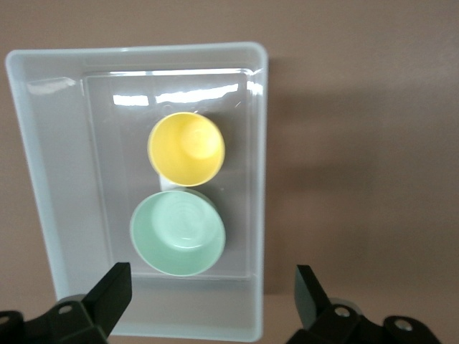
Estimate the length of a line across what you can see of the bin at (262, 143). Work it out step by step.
True size ≈ 24.2 cm
Edge pixels: (34, 192), (265, 192)
Apparent size = 265 - 34 = 231 px
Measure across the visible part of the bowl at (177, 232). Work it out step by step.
True size ≈ 11.5 cm
Edge pixels: (177, 190), (177, 276)
Apparent size = 276 - 190 = 86 px
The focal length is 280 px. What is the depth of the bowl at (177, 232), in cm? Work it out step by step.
Distance from the camera = focal length · true size / apparent size = 280 · 11.5 / 86 = 37.4 cm
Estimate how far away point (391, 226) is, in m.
0.376
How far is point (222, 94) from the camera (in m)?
0.348
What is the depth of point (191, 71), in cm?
34.2
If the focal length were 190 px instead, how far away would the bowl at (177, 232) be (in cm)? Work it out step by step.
Distance from the camera = focal length · true size / apparent size = 190 · 11.5 / 86 = 25.4 cm
